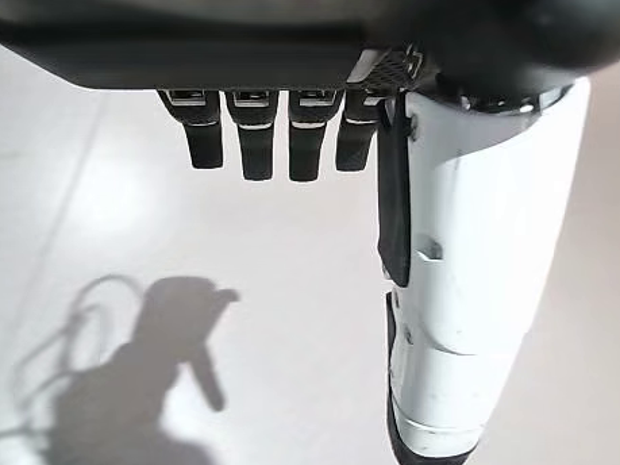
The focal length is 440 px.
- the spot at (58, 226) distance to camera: 54.1 cm.
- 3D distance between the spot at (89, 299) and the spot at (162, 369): 12.2 cm.
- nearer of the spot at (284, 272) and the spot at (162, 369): The spot at (162, 369).
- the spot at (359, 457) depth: 55.6 cm.
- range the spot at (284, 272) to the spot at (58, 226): 30.0 cm.
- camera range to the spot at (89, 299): 51.9 cm.
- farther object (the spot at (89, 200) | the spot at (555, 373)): The spot at (555, 373).
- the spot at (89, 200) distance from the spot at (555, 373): 72.6 cm.
